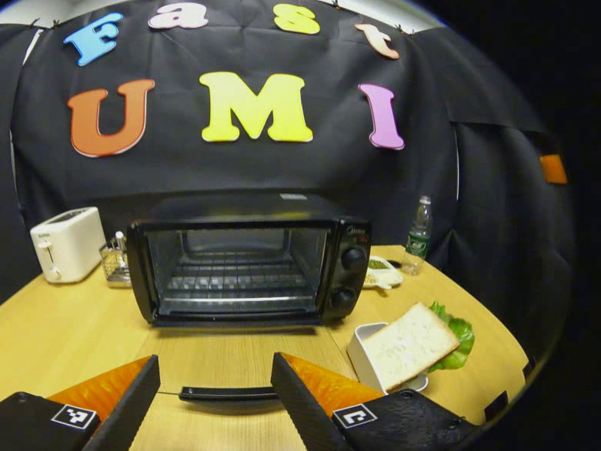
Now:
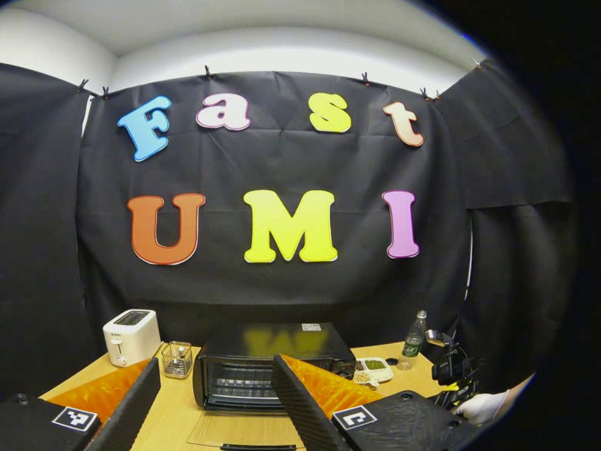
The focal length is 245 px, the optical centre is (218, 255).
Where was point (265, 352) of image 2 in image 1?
[234, 217]
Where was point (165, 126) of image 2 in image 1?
[114, 33]
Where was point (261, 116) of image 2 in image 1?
[220, 18]
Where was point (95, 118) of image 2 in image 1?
[41, 45]
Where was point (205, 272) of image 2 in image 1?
[157, 158]
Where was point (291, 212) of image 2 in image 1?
[255, 92]
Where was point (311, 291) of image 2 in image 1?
[285, 174]
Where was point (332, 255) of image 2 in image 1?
[307, 136]
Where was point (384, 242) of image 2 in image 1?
[365, 129]
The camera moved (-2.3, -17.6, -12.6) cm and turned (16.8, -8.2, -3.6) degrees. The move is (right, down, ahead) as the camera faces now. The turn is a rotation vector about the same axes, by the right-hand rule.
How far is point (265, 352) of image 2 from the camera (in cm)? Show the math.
Same point in image 1: (234, 217)
Lens distortion: too large to triangulate
Depth by eye ≈ 42.4 cm
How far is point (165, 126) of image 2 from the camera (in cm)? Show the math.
Same point in image 1: (114, 33)
Lens distortion: too large to triangulate
Depth by eye ≈ 81.8 cm
